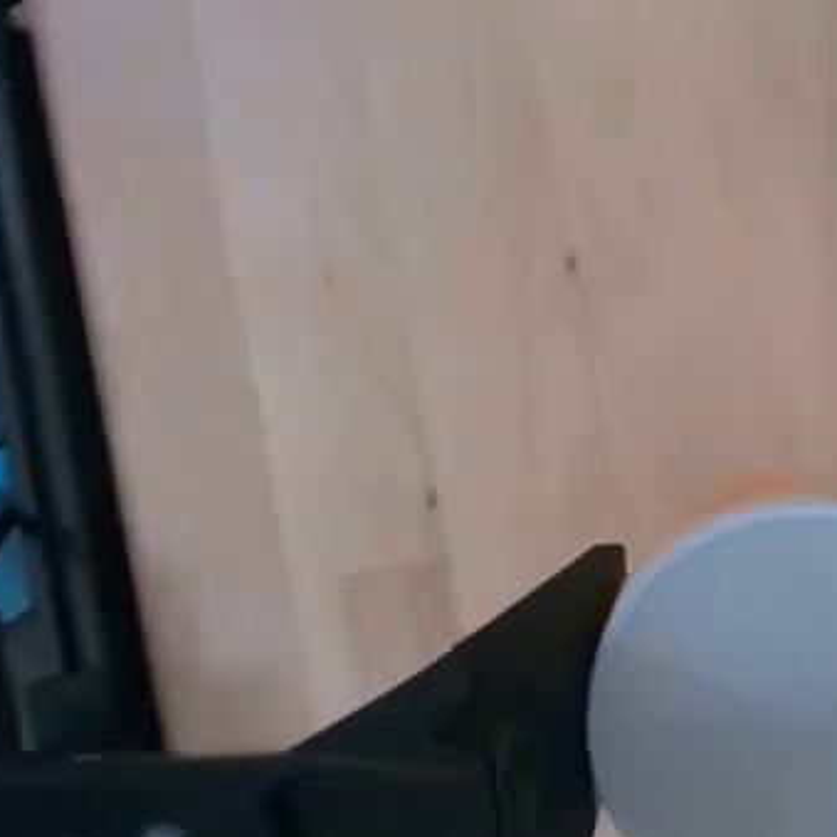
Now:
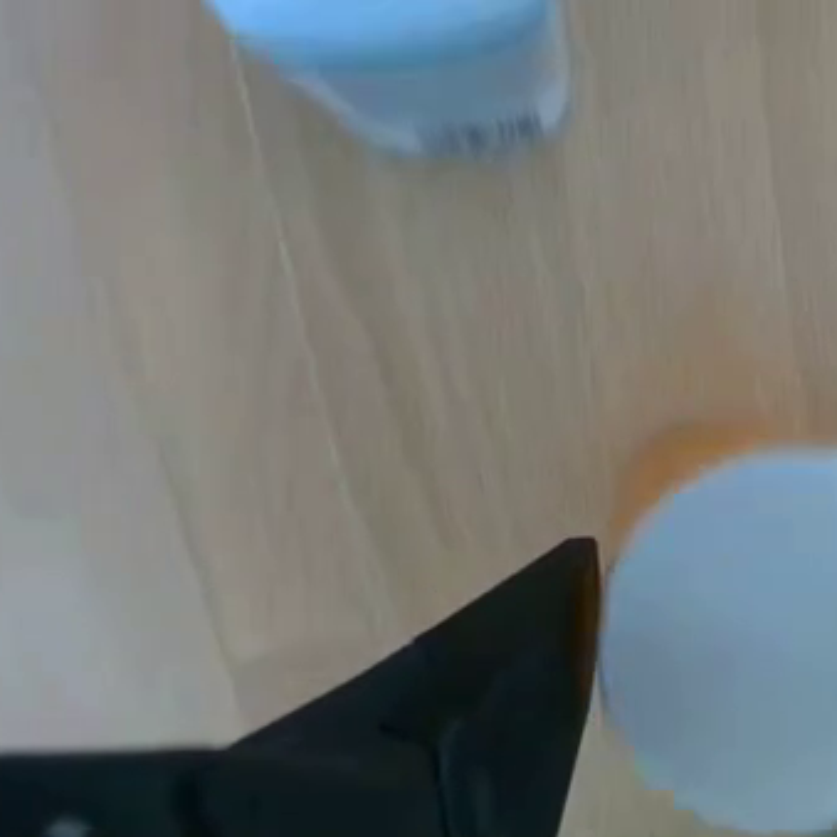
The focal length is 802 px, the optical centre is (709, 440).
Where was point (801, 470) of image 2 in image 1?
moved
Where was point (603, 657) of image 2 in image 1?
moved
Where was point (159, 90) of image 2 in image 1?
[804, 150]
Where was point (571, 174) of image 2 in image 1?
out of view
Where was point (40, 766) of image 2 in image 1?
on the gripper
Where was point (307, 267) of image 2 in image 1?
out of view
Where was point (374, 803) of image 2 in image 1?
on the gripper
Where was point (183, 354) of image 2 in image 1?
[803, 367]
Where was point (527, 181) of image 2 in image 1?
out of view
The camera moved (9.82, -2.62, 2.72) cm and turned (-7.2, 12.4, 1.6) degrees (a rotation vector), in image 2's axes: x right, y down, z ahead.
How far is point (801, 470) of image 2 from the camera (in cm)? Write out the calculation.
In image 1: it moved, so can't triangulate
Depth ≈ 8.8 cm
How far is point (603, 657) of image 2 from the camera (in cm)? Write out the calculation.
In image 1: it moved, so can't triangulate
Depth ≈ 8.8 cm
